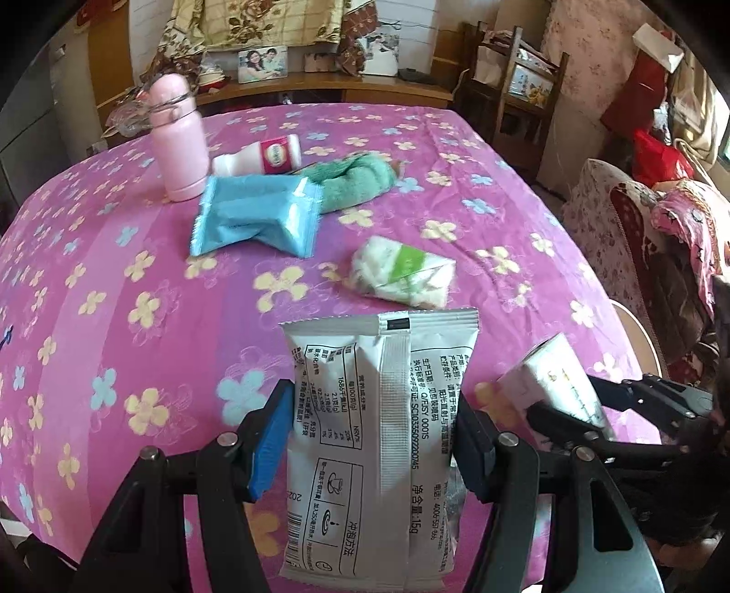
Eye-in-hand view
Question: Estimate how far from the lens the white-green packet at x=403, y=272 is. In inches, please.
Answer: Roughly 8.7 in.

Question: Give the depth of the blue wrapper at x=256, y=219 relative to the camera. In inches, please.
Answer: The blue wrapper at x=256, y=219 sits about 8.9 in away.

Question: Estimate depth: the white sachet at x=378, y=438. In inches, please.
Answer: Roughly 3.6 in.

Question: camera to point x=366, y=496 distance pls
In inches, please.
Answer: That's 3.3 in.

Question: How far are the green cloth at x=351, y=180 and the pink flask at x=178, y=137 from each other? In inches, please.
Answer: About 8.4 in, straight-line.

